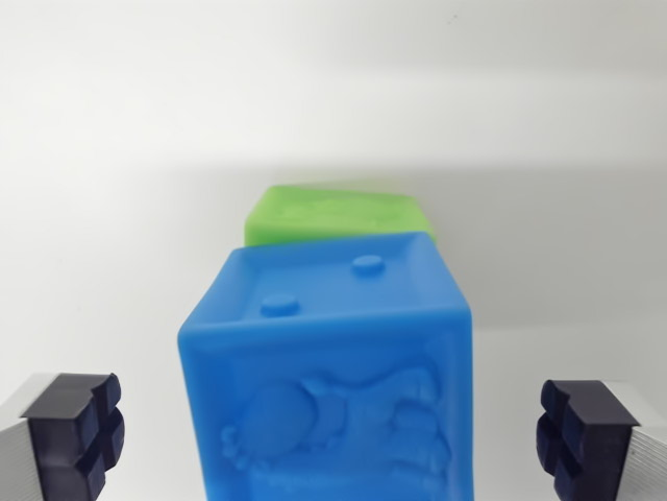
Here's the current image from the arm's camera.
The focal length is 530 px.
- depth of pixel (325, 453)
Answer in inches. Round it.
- Somewhere near 4 inches.
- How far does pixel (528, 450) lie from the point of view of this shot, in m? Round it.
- Looks like 0.22 metres.
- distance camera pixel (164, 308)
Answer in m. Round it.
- Somewhere near 0.20 metres.
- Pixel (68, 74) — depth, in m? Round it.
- It's about 0.18 metres away.
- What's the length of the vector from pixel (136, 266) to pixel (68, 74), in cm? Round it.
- approx 7 centimetres
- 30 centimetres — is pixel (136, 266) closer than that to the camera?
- Yep
